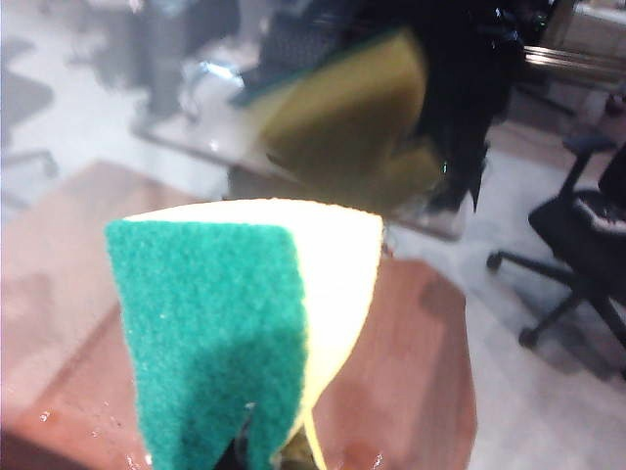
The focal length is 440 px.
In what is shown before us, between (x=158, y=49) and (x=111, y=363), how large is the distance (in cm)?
58.9

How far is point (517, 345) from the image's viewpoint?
164.0 cm

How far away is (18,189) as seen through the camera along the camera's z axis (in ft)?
2.516

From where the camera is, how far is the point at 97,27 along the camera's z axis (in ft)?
2.576

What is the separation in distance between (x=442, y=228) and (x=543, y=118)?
2.908 meters

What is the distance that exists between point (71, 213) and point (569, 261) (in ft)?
4.751

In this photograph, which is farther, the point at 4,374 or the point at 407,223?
the point at 407,223

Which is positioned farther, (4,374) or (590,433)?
(590,433)

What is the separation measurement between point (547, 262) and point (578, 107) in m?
2.251

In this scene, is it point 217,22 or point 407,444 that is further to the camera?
point 217,22

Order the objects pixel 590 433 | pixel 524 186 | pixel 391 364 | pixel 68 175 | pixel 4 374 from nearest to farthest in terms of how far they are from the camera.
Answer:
1. pixel 4 374
2. pixel 391 364
3. pixel 68 175
4. pixel 590 433
5. pixel 524 186

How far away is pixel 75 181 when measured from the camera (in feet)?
2.652

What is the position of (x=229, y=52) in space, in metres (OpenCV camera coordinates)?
(-0.187, -0.378, 0.933)

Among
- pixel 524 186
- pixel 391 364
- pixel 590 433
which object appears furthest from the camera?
pixel 524 186

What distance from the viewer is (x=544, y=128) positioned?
3132 mm

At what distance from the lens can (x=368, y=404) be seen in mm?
593

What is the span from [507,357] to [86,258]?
1.423 metres

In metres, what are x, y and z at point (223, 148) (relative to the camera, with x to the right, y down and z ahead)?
(-0.196, -0.176, 0.917)

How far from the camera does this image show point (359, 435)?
56.0cm

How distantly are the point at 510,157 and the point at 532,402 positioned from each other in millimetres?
1707

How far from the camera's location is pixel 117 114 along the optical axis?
0.916m

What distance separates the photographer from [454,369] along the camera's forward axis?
25.96 inches

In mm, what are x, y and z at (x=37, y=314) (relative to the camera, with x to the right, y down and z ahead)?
(-378, 109, 601)
